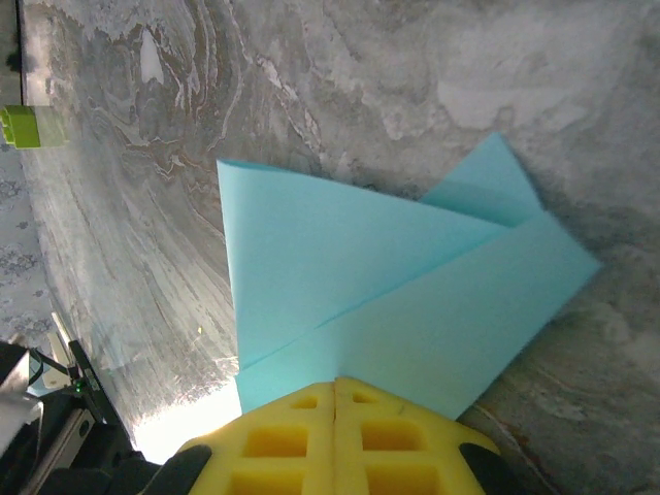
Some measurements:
<question>Determine whether the folded paper located at column 411, row 300 is located at a distance greater than 20 centimetres from the camera. Yes or no?</question>
<answer>No</answer>
<question>I need to know if the surface at column 109, row 426 is closer than 9 centimetres to the camera. Yes or no?</question>
<answer>No</answer>
<question>Which is the far one, the surface at column 520, row 423 or the surface at column 268, row 155?</question>
<answer>The surface at column 268, row 155</answer>
<question>Is the surface at column 438, row 153 farther from the camera than the surface at column 220, row 168? Yes or no?</question>
<answer>No</answer>
<question>If I drew a straight line from the surface at column 613, row 151 to the folded paper located at column 411, row 300, how long would it be?</question>
<answer>3.7 centimetres</answer>
<question>The surface at column 613, row 151: less than 8 centimetres from camera? Yes or no?</question>
<answer>Yes</answer>
<question>depth from camera for the surface at column 305, row 195</question>
<answer>8.7 centimetres</answer>
